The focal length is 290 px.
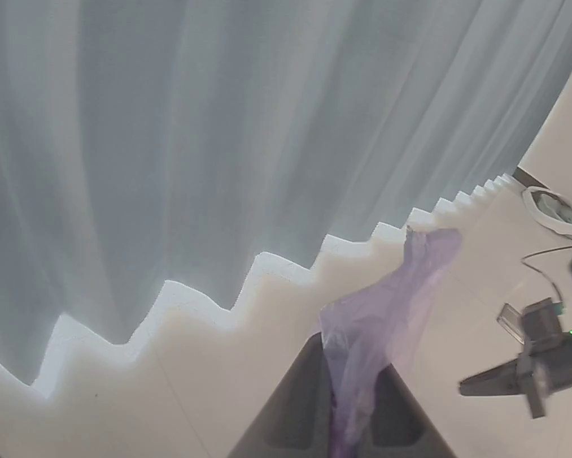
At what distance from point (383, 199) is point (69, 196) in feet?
1.99

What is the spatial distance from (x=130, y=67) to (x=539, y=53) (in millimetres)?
1118

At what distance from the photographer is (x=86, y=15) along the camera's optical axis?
0.536 feet

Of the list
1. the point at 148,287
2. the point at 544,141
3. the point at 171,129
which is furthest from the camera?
the point at 544,141

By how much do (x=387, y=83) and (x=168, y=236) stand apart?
0.38 metres

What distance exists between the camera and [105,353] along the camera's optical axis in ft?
1.58

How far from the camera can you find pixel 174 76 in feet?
0.87

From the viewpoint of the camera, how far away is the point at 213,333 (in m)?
0.57

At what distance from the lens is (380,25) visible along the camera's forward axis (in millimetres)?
322

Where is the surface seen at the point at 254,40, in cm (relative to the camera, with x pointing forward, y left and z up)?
(23.9, 3.4, 17.2)

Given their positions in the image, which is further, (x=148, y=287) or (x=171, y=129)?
(x=148, y=287)

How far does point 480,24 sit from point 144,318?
800 millimetres

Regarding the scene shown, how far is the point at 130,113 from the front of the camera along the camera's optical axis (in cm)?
26.4

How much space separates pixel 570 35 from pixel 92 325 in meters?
1.74

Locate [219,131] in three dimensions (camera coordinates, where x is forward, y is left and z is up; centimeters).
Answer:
(30.0, 7.2, 10.1)

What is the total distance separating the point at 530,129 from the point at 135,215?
5.570ft

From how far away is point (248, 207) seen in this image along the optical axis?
39.3cm

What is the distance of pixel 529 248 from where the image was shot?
102.9cm

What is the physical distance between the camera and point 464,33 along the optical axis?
0.39 m

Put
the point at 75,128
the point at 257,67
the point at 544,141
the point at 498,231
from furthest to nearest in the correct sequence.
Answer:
the point at 544,141, the point at 498,231, the point at 257,67, the point at 75,128

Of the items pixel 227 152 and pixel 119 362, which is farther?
pixel 119 362

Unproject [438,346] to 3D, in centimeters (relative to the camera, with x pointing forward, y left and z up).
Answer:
(65.6, -36.6, -30.5)

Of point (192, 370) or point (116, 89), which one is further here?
point (192, 370)
